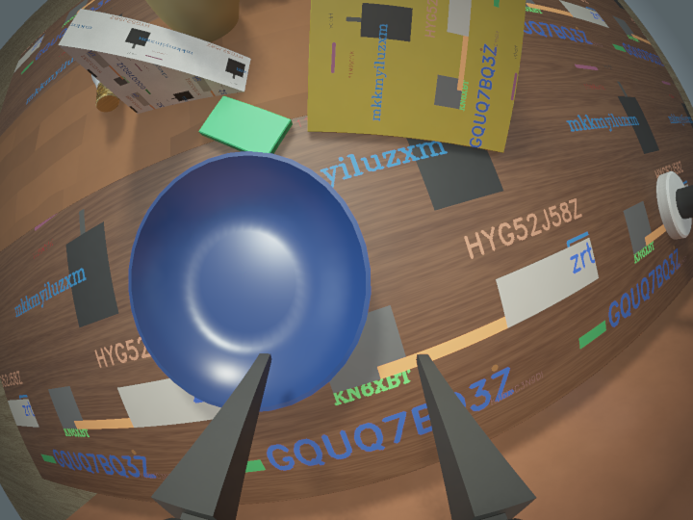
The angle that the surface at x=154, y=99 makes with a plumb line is 0°.
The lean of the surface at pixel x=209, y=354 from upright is 58°.
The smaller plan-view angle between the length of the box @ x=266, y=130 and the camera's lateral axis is 27°.
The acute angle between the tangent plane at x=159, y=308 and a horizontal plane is 40°.
